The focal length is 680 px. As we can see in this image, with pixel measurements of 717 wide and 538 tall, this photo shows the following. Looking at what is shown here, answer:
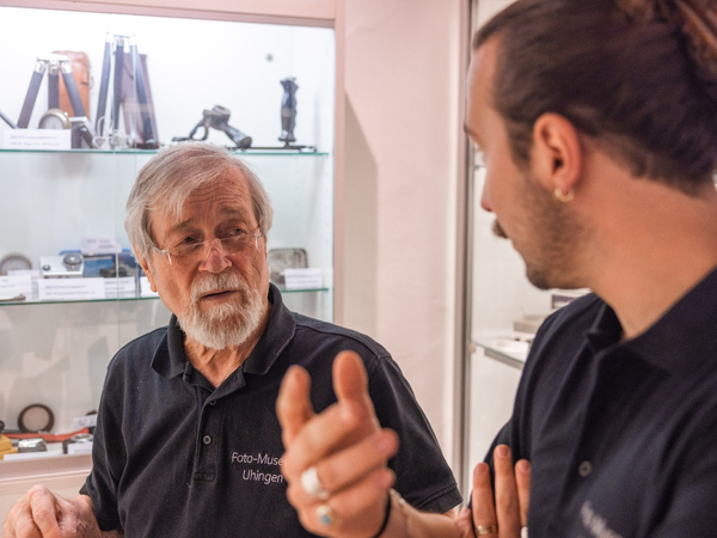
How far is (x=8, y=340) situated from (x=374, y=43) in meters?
1.85

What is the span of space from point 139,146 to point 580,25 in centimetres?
198

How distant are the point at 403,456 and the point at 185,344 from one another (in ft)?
2.08

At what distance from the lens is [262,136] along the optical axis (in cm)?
266

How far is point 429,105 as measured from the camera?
9.88 ft

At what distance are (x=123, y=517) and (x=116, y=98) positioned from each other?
4.81 feet

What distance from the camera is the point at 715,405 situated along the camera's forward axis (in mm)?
685

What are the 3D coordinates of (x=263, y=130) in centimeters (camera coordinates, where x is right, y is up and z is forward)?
(-37, 54, 266)

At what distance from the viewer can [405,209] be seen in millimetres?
3031

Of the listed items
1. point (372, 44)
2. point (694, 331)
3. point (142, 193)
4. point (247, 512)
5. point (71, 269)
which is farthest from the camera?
point (372, 44)

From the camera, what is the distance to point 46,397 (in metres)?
2.51

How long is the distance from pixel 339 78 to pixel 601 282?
1.76 meters

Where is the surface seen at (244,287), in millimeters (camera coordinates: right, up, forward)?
(-272, -44, 1633)

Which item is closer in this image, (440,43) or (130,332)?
(130,332)

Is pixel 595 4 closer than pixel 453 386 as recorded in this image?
Yes

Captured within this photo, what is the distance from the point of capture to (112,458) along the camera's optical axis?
64.8 inches

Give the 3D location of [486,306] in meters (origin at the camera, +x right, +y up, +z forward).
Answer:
(0.55, -0.16, 2.89)

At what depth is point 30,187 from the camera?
247 centimetres

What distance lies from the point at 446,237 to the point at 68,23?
171 cm

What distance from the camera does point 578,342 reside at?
998 millimetres

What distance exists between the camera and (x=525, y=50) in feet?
2.59

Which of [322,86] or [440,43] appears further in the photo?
[440,43]

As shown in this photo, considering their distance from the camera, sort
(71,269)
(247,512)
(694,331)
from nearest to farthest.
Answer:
(694,331), (247,512), (71,269)
